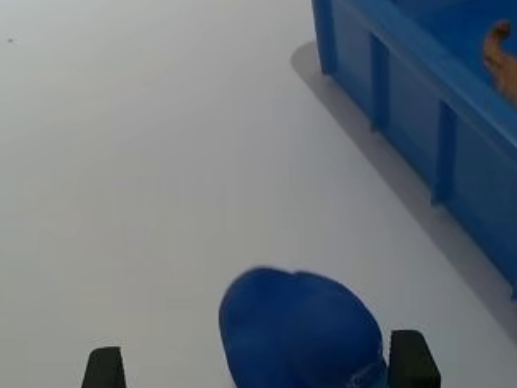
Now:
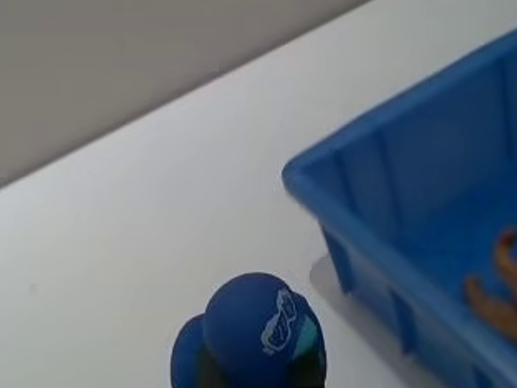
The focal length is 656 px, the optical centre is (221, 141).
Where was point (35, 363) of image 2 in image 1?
[4, 102]
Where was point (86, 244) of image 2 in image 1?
[71, 7]
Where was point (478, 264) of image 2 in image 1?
[463, 60]
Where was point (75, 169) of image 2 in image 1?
out of view
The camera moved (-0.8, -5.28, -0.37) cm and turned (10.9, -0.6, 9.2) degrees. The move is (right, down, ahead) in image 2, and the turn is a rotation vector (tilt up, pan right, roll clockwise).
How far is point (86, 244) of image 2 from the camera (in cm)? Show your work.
Same point in image 1: (71, 7)
Lens distortion: small
Corrected for the turn = (71, 7) rotated by (-10.9, 0.6, -9.2) degrees = (71, 158)
Shift in y = 158 - 244 = -86 px
Pixels from centre = 158 - 141 = 17 px
Depth = (focal length × move down - pixels from centre × move ahead) / shift = (656 × (-5.28) - 17 × (-0.37)) / (-86) = (-3463.68 - (-6.29)) / (-86) = -3457.39 / (-86) = 40.2 cm
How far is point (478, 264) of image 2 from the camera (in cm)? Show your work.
Same point in image 1: (463, 60)
Lens distortion: small
Corrected for the turn = (463, 60) rotated by (-10.9, 0.6, -9.2) degrees = (462, 147)
Shift in y = 147 - 264 = -117 px
Pixels from centre = 147 - 141 = 6 px
Depth = (focal length × move down - pixels from centre × move ahead) / shift = (656 × (-5.28) - 6 × (-0.37)) / (-117) = (-3463.68 - (-2.22)) / (-117) = -3461.46 / (-117) = 29.6 cm
